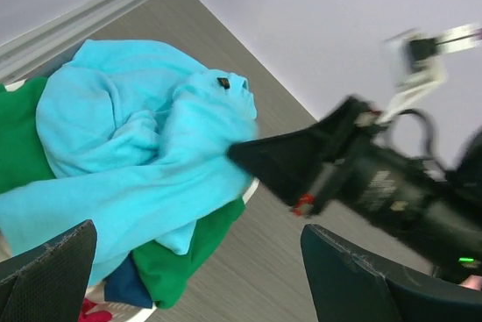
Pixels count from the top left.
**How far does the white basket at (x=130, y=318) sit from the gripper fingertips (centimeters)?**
18.0

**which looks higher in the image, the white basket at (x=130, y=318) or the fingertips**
The fingertips

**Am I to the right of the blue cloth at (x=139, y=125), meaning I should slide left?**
Yes

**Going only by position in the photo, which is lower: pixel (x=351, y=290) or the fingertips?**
Pixel (x=351, y=290)

